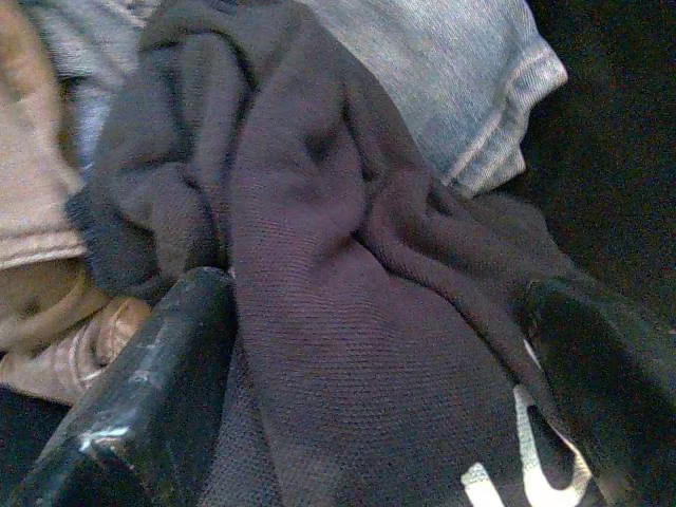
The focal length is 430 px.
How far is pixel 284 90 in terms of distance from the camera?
4.07 inches

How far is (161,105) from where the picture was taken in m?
0.11

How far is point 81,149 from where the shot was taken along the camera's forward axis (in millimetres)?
125

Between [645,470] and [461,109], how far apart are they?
12.7 centimetres

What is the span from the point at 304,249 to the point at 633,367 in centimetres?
5.9

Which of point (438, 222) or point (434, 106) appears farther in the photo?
point (434, 106)

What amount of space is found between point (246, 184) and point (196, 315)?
29 mm

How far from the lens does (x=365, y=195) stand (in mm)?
115

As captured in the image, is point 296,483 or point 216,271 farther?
point 216,271

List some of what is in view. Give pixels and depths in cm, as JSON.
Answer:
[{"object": "dark grey garment", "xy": [339, 264], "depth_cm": 8.7}]

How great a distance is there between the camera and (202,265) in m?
0.10

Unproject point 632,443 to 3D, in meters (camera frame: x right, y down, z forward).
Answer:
(0.046, 0.030, 0.068)

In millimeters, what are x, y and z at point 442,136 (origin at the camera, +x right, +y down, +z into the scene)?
(38, -43, 162)

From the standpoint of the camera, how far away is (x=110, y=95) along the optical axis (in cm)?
12.8

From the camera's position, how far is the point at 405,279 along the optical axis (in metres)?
0.10

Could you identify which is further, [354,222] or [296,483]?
[354,222]

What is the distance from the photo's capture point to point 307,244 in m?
0.08

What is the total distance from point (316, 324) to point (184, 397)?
0.079ft
